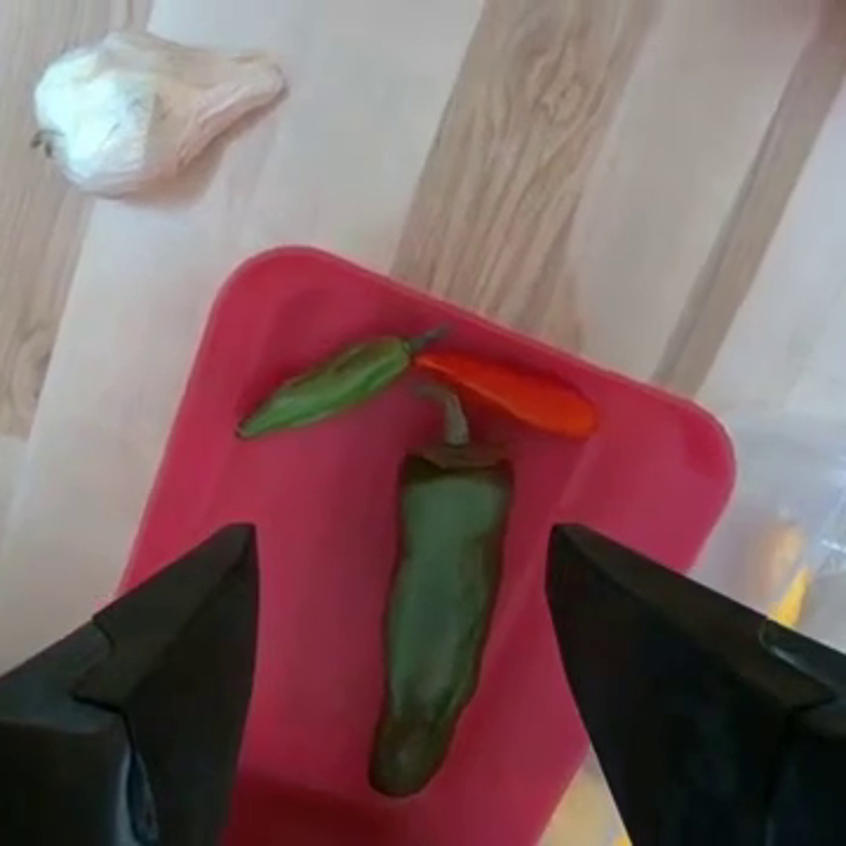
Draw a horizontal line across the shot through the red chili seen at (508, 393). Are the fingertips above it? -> nope
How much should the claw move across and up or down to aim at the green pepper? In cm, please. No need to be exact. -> right: 2, down: 7
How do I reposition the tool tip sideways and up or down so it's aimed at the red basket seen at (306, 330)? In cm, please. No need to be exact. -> left: 2, up: 1
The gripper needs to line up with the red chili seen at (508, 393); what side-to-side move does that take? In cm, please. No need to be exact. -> right: 4
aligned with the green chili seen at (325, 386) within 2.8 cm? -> yep
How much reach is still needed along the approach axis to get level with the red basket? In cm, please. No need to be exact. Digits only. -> 13
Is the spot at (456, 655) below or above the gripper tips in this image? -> below
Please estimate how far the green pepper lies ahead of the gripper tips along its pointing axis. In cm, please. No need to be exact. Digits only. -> 9
